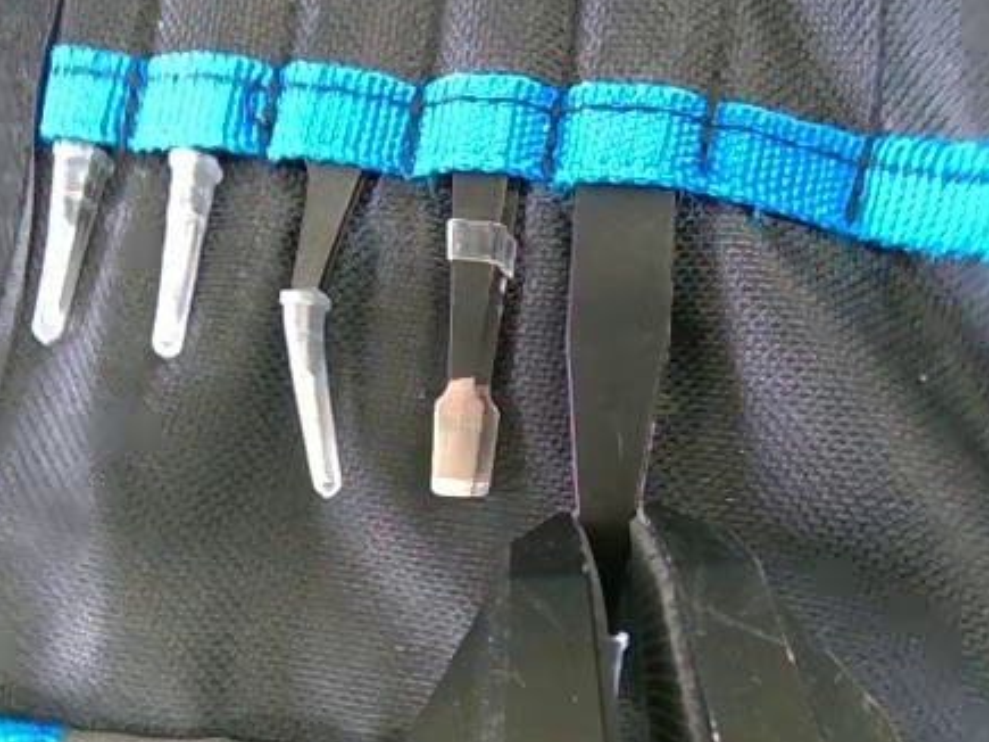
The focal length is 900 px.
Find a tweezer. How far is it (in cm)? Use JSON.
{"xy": [617, 337], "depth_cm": 10.3}
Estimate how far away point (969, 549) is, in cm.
10.1
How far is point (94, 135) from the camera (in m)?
0.11
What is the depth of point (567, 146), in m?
0.11
